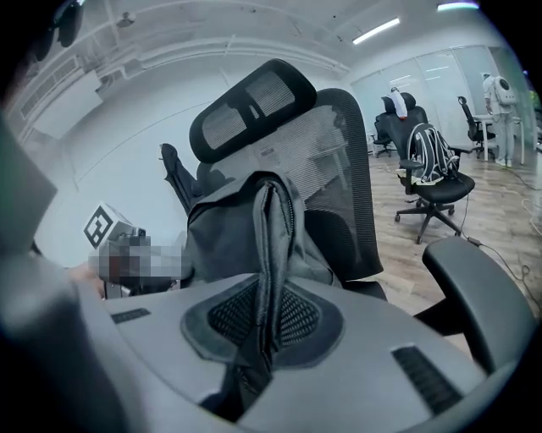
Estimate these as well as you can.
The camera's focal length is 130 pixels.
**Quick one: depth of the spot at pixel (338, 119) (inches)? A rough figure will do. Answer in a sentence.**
I'd say 9 in.

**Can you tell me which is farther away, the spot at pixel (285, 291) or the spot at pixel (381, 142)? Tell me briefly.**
Looks like the spot at pixel (381, 142).

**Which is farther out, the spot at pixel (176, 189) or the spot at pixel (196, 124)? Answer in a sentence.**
That would be the spot at pixel (176, 189).

